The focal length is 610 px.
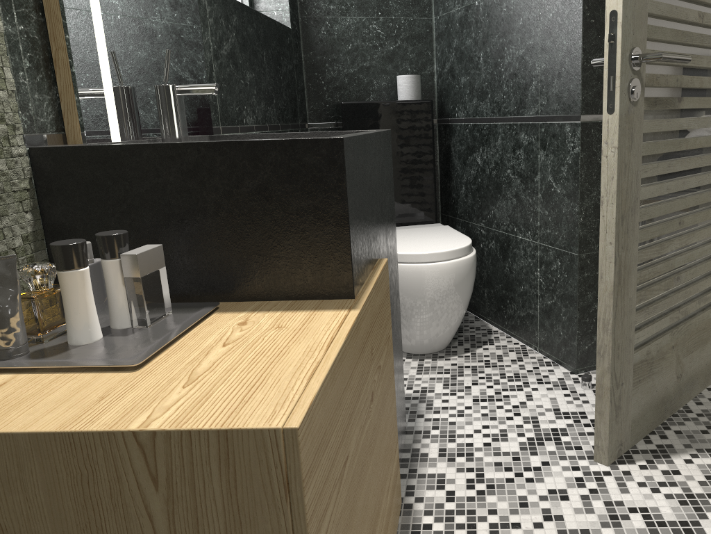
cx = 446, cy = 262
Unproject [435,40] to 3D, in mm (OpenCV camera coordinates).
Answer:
(-63, -1248, 3418)

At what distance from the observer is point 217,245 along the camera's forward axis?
1216mm

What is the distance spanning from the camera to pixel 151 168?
118 centimetres

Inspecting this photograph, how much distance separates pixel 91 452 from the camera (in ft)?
2.42

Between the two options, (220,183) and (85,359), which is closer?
(85,359)

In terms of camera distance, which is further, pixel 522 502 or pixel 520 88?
pixel 520 88

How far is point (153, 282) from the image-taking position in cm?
1116

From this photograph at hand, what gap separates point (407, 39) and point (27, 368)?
2.85m

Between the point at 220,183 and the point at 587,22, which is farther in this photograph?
the point at 587,22

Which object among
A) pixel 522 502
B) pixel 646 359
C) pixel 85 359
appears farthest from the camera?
pixel 646 359

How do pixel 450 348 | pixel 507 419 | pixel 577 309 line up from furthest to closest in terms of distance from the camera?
pixel 450 348, pixel 577 309, pixel 507 419

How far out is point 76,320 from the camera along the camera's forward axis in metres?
1.01

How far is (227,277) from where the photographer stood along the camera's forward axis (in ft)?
4.04

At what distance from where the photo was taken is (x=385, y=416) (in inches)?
57.5

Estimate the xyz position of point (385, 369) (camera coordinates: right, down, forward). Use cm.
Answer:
(-15, 26, 149)

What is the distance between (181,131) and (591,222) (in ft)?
5.15

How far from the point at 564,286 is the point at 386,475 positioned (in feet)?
4.46

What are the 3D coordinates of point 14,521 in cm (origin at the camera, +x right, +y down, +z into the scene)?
(-54, 32, 76)

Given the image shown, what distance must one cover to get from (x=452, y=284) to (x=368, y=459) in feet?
4.73

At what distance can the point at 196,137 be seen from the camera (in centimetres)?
183

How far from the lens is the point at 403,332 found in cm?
275

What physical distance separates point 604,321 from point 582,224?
71 centimetres

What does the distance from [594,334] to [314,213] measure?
1.70m
